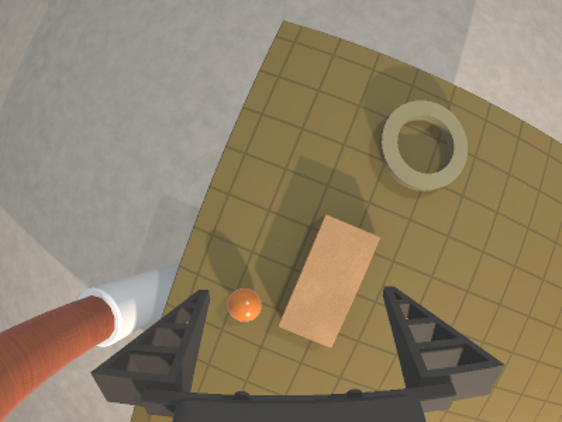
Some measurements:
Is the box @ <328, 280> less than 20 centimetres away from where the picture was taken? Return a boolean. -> False
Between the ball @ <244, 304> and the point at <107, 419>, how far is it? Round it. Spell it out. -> One hundred fifty-nine centimetres.
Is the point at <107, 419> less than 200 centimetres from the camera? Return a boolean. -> True
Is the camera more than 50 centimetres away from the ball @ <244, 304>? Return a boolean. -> False
